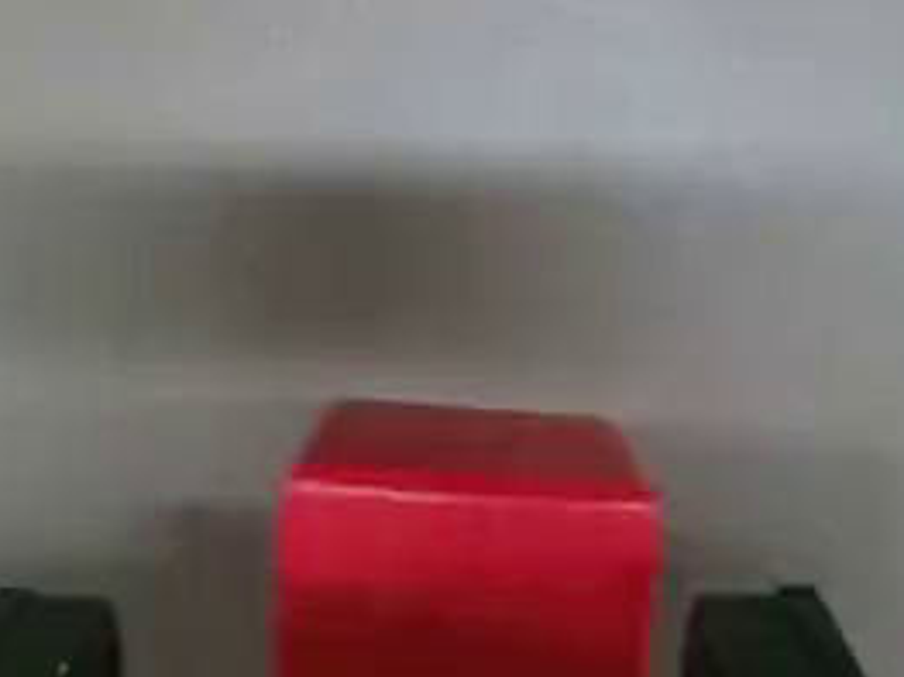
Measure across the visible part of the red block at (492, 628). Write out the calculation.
Actual size ≈ 4.9 cm
Opposite edges: (270, 613), (651, 639)
Size in the image = √((651 − 270)² + (639 − 613)²) = 382 px
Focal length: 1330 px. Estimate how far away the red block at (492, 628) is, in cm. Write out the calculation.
Depth = focal length × actual size ÷ size in the image = 1330 × 4.9 ÷ 382 = 17.1 cm
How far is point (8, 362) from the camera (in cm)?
21.5
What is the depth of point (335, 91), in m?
0.215
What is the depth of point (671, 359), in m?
0.217
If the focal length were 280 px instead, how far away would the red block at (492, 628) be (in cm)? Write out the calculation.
Depth = focal length × actual size ÷ size in the image = 280 × 4.9 ÷ 382 = 3.6 cm
